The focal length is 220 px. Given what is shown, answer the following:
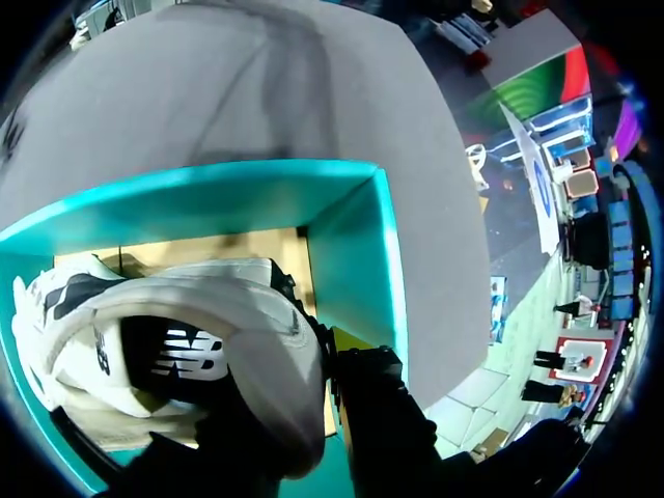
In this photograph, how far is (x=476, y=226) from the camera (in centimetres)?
36.0

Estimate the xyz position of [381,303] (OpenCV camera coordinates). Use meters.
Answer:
(0.031, 0.031, 0.117)

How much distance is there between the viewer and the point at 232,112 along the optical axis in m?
0.220

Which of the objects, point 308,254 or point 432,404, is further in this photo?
point 432,404

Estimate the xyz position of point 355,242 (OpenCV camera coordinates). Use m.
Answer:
(0.019, -0.004, 0.137)

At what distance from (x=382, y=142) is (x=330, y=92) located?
0.362ft

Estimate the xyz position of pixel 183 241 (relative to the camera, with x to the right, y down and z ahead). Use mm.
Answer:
(-143, -7, 189)

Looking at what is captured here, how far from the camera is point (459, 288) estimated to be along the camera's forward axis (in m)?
0.324

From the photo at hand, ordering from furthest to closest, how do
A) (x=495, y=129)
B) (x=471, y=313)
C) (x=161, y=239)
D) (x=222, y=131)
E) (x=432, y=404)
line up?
(x=495, y=129) > (x=471, y=313) > (x=432, y=404) > (x=222, y=131) > (x=161, y=239)

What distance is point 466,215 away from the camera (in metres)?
0.348

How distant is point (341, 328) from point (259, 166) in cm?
13.8

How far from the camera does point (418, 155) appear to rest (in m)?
0.316

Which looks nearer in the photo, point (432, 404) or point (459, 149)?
point (432, 404)

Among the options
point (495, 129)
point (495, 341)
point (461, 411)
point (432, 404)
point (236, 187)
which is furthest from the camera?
point (495, 129)

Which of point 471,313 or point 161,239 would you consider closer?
point 161,239

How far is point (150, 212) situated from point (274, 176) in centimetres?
8.0

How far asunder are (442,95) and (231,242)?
542 mm

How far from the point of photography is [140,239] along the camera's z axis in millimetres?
150

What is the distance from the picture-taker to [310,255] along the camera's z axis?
228mm

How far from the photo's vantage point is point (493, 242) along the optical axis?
1472mm

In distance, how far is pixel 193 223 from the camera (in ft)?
0.472

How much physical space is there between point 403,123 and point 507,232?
197.0cm

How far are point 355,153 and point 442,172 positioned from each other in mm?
179
